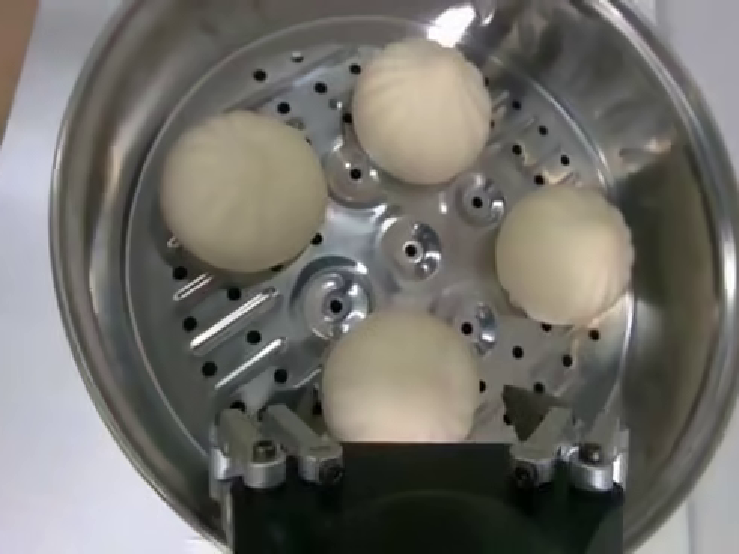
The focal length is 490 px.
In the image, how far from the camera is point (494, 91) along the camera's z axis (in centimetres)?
29.6

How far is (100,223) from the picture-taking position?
19.0cm

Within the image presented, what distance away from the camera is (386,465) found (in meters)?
0.155

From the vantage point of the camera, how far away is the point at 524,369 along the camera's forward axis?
0.267 m

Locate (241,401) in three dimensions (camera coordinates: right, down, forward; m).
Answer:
(-0.060, 0.059, 0.234)

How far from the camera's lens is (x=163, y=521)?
0.343 meters

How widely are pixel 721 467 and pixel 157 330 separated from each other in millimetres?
467

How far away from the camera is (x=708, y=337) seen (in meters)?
0.221

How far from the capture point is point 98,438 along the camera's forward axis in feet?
1.135

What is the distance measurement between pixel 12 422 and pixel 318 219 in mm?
271

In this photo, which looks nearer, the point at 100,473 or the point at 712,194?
the point at 712,194

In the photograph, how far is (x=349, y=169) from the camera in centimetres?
26.8

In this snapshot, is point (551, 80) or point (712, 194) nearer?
point (712, 194)

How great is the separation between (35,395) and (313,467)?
292 mm

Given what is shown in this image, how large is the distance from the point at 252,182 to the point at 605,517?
17.1 centimetres

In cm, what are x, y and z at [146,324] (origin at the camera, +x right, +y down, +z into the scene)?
(-9.8, 2.1, 21.9)

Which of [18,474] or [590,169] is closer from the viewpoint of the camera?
[590,169]
